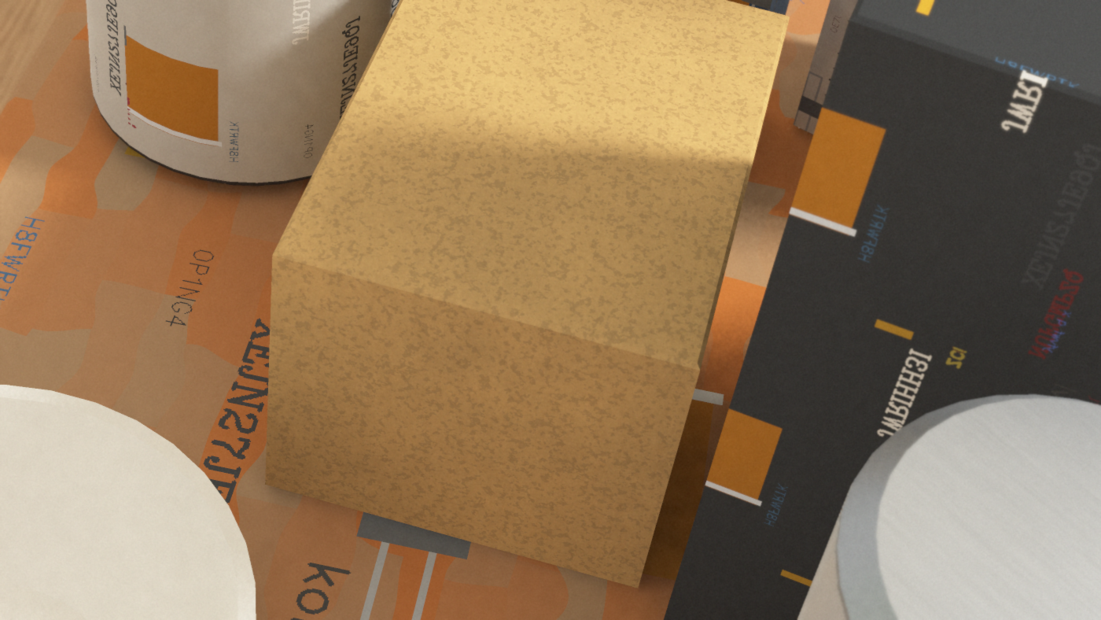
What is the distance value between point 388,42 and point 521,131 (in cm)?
3.5

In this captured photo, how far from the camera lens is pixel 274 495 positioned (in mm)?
379

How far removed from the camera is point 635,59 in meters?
0.380

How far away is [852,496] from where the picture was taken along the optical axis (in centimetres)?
24.4

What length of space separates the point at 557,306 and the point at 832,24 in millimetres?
154

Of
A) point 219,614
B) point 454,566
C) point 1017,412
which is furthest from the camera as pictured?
point 454,566

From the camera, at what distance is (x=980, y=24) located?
26.1cm

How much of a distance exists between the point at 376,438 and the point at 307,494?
0.087 feet

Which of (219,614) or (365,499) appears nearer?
(219,614)

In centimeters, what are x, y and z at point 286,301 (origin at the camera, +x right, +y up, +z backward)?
(-4.7, 0.1, -33.9)

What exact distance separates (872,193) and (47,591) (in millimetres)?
174

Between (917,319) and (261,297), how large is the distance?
6.79 inches

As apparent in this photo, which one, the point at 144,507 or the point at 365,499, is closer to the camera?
the point at 144,507

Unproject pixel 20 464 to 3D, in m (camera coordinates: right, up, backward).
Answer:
(-0.099, -0.029, -0.351)

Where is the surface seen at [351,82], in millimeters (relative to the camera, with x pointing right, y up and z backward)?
(-44, 51, -422)

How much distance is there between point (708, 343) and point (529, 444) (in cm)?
8.4

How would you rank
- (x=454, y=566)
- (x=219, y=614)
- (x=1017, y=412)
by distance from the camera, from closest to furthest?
(x=1017, y=412)
(x=219, y=614)
(x=454, y=566)

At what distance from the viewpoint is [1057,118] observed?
0.844 ft

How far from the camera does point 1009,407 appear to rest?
0.254m

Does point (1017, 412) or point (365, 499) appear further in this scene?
point (365, 499)

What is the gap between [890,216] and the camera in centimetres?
27.9

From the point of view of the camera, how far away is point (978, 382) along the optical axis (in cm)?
29.5

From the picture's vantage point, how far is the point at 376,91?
1.191ft
